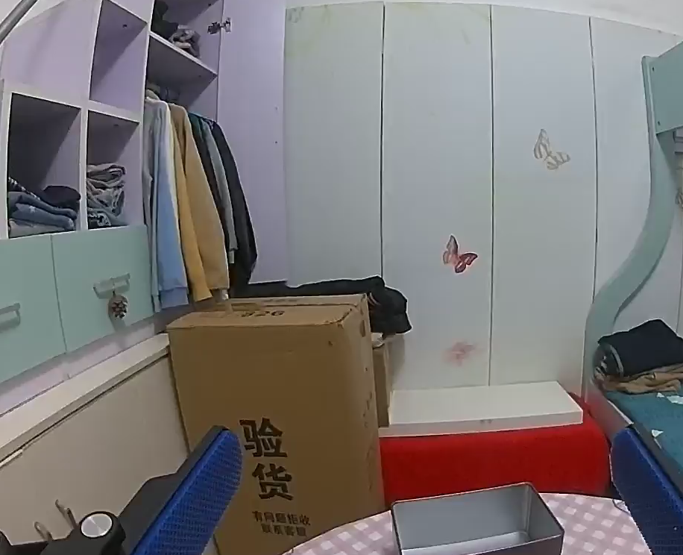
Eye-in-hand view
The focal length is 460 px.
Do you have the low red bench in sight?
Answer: Yes.
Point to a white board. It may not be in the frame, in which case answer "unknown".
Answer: column 485, row 407
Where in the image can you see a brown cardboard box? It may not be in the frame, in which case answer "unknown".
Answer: column 287, row 406
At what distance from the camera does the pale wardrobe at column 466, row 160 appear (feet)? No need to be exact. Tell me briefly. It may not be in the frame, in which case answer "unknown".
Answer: About 5 ft.
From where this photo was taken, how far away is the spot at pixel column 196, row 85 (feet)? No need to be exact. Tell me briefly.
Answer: Somewhere near 5 ft.
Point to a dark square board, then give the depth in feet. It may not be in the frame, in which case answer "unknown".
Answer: unknown
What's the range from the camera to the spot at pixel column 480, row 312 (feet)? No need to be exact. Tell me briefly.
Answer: 5 ft or so.
